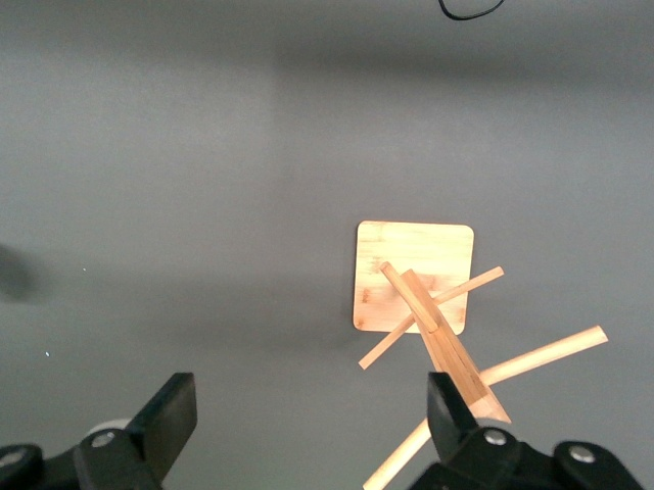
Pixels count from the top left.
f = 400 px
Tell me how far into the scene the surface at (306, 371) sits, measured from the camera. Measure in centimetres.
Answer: Approximately 60.7 centimetres.
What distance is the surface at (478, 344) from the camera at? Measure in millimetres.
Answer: Approximately 590 millimetres.
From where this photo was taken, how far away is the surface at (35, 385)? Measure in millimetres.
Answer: Approximately 629 millimetres.
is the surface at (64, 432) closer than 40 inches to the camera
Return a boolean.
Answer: True
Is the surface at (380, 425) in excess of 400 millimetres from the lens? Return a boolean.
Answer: True
